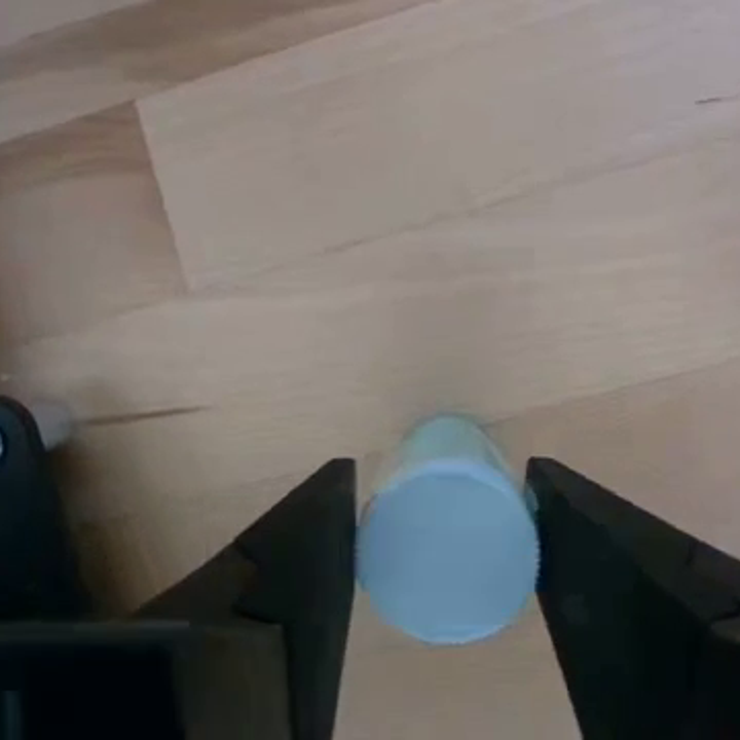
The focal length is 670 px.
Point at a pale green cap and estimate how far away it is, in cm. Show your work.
Location: (447, 553)
Edges: (447, 459), (447, 642)
Size in the image = 642 - 459 = 183 px
Actual size ≈ 2.6 cm
Distance = focal length * actual size / size in the image = 670 * 2.6 / 183 = 9.5 cm
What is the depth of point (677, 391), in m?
0.15
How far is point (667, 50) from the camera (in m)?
0.14
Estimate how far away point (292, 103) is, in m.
0.15
